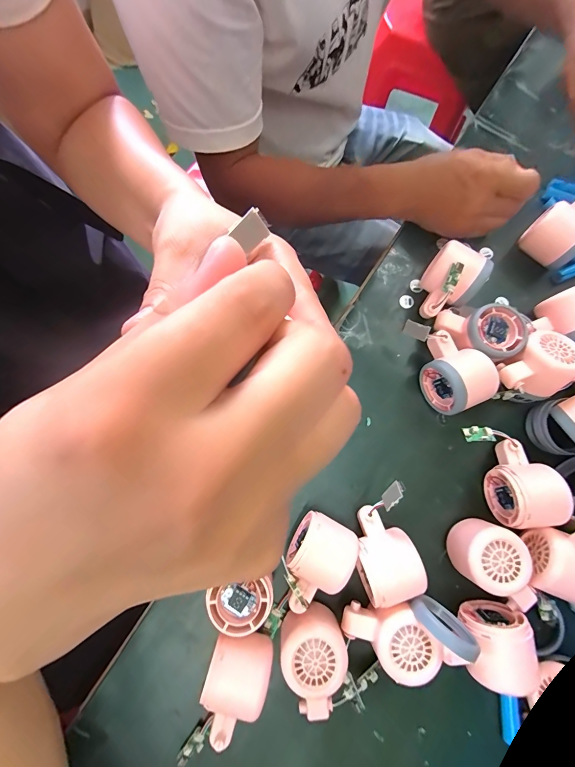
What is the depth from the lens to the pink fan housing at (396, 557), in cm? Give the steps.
Opposite edges: (365, 505), (404, 601)
Actual span parallel to the image plane ~ 10.0 cm
Span in the image = sqrt((404 - 365)**2 + (601 - 505)**2) = 104 px
Focal length ~ 320 px
Depth = focal length * actual span / span in the image = 320 * 10.0 / 104 = 30.8 cm
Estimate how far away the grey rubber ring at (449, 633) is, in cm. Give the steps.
Opposite edges: (415, 598), (476, 659)
Actual span parallel to the image plane ~ 7.6 cm
Span in the image = sqrt((476 - 415)**2 + (659 - 598)**2) = 86 px
Depth = focal length * actual span / span in the image = 320 * 7.6 / 86 = 28.3 cm
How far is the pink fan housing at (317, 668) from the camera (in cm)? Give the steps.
Opposite edges: (290, 610), (327, 719)
Actual span parallel to the image plane ~ 10.8 cm
Span in the image = sqrt((327 - 290)**2 + (719 - 610)**2) = 115 px
Depth = focal length * actual span / span in the image = 320 * 10.8 / 115 = 30.1 cm
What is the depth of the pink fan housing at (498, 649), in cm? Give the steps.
Opposite edges: (499, 602), (499, 694)
Actual span parallel to the image plane ~ 8.5 cm
Span in the image = 694 - 602 = 92 px
Depth = focal length * actual span / span in the image = 320 * 8.5 / 92 = 29.6 cm
